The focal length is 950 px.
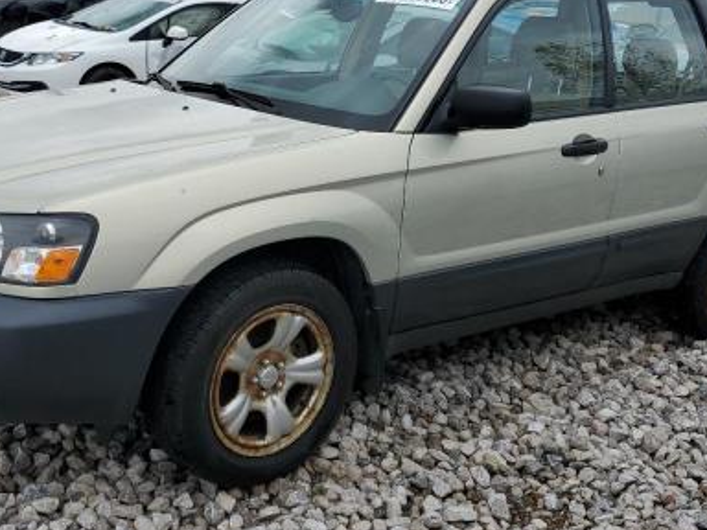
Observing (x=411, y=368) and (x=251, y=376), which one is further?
(x=411, y=368)

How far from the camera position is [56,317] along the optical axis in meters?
2.60

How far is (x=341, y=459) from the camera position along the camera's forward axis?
350 centimetres

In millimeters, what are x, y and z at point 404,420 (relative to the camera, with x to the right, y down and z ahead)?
(200, 619, 3810)

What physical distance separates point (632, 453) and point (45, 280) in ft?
7.76

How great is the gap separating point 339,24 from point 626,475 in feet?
6.84

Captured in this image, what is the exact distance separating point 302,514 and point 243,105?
4.93ft

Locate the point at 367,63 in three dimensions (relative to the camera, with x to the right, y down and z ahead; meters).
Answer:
(0.05, -0.77, 3.59)

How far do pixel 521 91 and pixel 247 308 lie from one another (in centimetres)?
132

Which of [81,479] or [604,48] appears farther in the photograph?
[604,48]

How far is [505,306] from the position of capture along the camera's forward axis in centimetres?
380

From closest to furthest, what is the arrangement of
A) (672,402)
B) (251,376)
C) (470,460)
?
1. (251,376)
2. (470,460)
3. (672,402)

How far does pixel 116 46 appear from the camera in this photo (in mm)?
10376

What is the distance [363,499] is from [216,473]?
1.76 ft

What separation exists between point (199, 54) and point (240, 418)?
1822mm

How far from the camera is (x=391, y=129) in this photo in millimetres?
3279

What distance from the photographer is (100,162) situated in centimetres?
288

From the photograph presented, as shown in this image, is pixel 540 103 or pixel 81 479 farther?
pixel 540 103

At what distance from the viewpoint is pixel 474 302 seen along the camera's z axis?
12.0ft

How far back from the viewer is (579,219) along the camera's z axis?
392cm

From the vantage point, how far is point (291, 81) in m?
3.66

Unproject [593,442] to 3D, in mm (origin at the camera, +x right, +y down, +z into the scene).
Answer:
(951, 703, 3830)

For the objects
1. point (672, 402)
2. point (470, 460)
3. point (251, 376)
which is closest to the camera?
point (251, 376)
